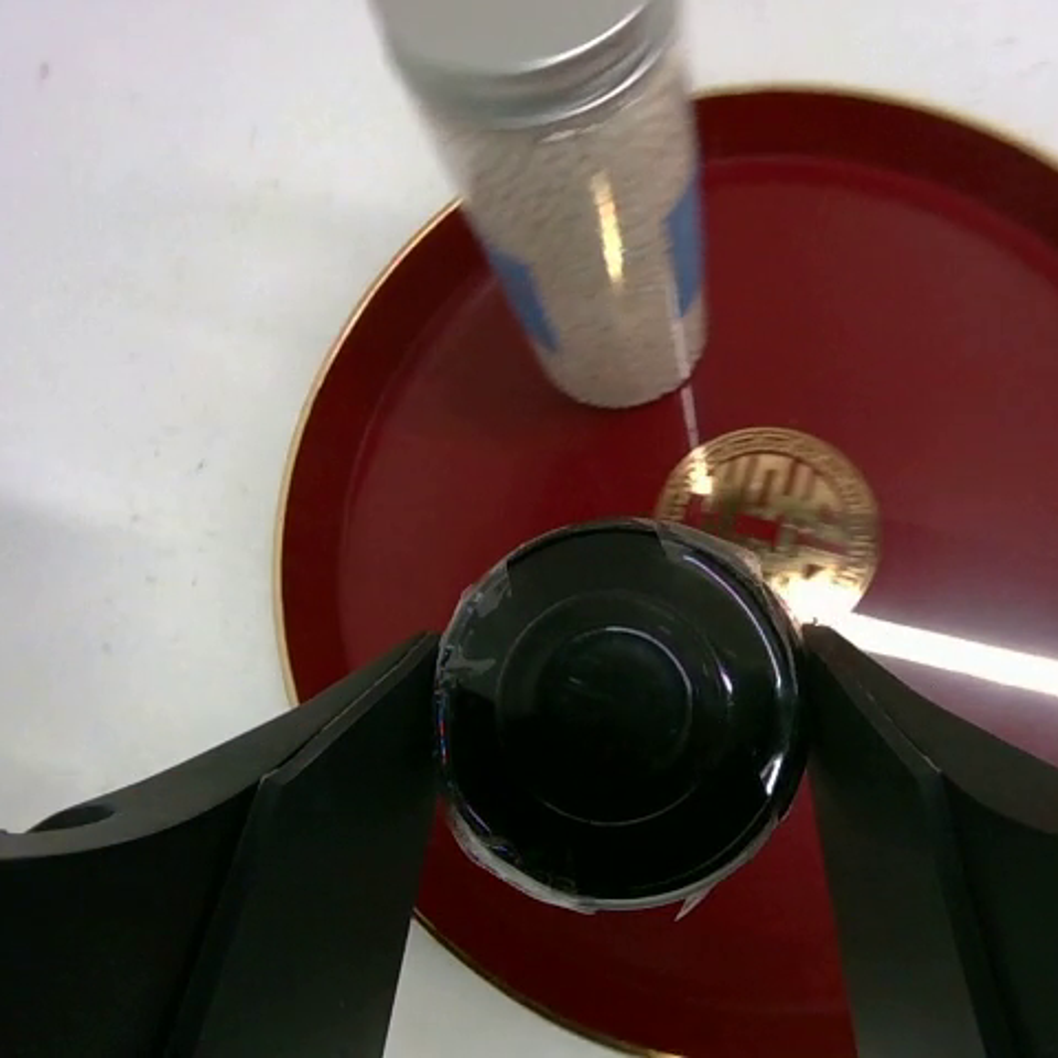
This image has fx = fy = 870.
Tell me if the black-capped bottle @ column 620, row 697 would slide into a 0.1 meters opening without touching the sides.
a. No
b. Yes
b

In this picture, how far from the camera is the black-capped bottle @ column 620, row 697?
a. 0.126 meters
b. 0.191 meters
a

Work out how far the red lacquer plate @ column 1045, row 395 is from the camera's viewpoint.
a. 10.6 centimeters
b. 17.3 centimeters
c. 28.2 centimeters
c

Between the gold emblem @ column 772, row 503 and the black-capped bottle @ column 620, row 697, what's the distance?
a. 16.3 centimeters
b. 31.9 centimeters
a

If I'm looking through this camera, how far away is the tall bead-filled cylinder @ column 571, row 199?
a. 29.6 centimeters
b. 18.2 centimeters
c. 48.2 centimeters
b

